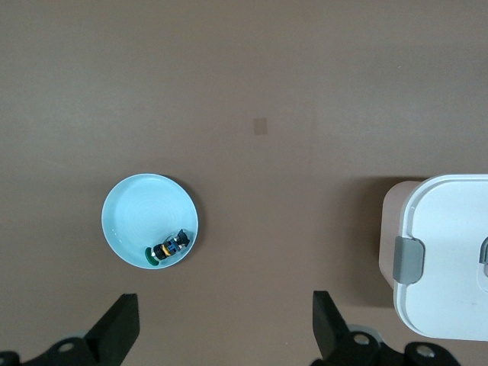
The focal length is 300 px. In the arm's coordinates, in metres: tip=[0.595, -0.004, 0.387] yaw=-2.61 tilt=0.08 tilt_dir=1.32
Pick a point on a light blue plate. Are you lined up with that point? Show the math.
Light blue plate: pixel (146, 209)
Where the gripper would land: (252, 189)
Error right in the picture ≈ -0.204 m
Error up in the picture ≈ -0.035 m
Picture right, in the arm's axes = (cos(yaw), sin(yaw)) = (cos(-2.61), sin(-2.61)) = (-0.862, -0.507)
Picture up, in the arm's axes = (-sin(yaw), cos(yaw)) = (0.507, -0.862)
Move = error right · picture right + error up · picture up = -0.204 · (-0.862, -0.507) + (-0.035) · (0.507, -0.862) = (0.158, 0.134) m
Target = tip + move = (0.595, -0.004) + (0.158, 0.134) = (0.753, 0.130) m
Distance to move = √(0.158² + 0.134²) = 0.207 m
Lined up (within 0.02 m)? 0.207 ≥ 0.02, so no
